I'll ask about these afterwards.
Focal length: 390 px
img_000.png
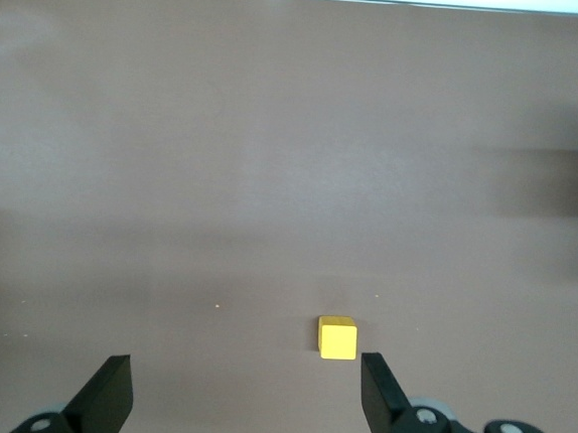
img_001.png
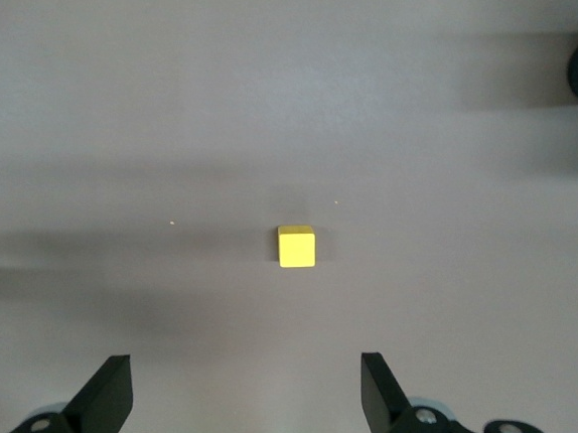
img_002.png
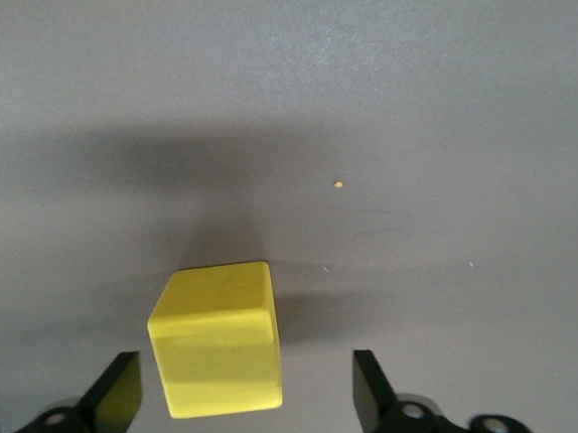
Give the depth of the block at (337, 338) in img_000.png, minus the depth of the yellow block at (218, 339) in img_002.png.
40.4cm
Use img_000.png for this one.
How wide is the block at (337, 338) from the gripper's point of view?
5.6cm
